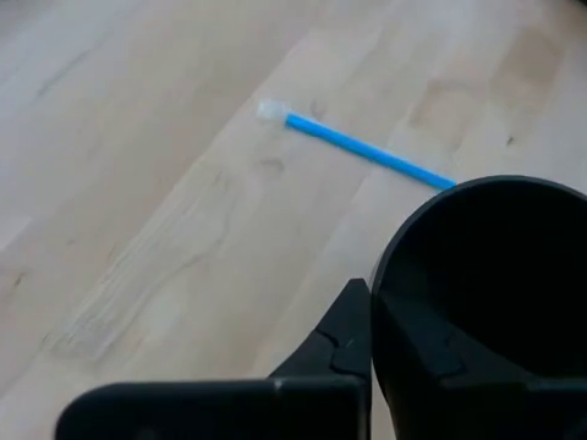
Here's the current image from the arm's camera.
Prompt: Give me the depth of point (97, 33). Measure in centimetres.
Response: 26.3 centimetres.

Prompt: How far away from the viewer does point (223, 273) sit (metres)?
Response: 0.230 metres.

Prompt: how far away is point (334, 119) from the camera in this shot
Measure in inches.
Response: 10.7 inches.

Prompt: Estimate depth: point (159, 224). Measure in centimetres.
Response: 23.3 centimetres.

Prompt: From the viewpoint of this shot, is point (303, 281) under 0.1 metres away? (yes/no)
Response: No.

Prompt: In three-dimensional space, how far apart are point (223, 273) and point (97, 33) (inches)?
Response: 6.8 inches.

